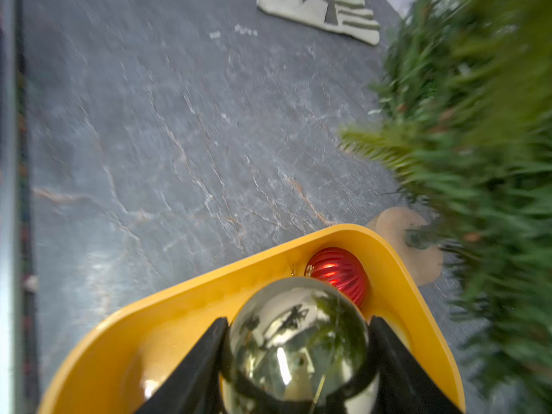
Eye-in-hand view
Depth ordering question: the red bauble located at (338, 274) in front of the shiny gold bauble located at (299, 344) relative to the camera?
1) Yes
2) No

2

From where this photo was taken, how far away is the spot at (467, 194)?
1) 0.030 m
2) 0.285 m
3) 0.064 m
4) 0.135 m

3

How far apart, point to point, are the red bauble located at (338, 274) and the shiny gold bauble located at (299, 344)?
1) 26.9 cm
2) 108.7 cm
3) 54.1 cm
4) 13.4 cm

4

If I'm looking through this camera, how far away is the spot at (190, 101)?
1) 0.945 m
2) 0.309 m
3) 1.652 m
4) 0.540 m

2

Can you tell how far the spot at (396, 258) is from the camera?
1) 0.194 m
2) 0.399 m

1

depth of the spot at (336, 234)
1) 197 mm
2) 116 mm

1

